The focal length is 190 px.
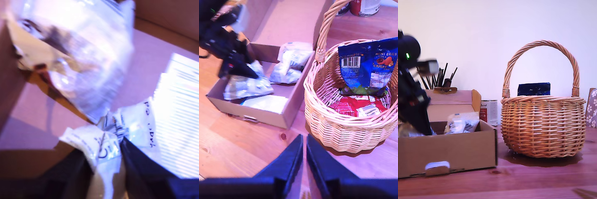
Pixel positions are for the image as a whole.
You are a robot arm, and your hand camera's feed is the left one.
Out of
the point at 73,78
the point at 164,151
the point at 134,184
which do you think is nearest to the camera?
the point at 134,184

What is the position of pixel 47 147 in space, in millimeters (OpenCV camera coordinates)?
(-46, 42, 165)

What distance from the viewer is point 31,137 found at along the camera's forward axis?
166mm

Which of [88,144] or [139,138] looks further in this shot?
[139,138]

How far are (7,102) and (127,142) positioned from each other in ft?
0.347

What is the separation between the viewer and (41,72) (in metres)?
0.153

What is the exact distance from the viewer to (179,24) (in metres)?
0.174

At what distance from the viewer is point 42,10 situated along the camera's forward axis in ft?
0.378

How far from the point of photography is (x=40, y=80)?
17.3 cm

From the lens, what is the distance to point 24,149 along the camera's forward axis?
0.164 meters

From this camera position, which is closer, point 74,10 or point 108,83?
point 74,10

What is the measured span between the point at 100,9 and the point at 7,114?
0.117 meters

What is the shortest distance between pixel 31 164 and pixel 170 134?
0.125 meters

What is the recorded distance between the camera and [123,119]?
13.2 centimetres

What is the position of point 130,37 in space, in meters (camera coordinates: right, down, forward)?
(0.022, -0.044, 0.135)

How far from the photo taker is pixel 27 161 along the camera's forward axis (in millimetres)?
163

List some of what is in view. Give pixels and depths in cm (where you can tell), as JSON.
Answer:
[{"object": "larger clear-white bag", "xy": [76, 66]}, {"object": "printed white sheet", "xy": [196, 112], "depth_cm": 17.1}]
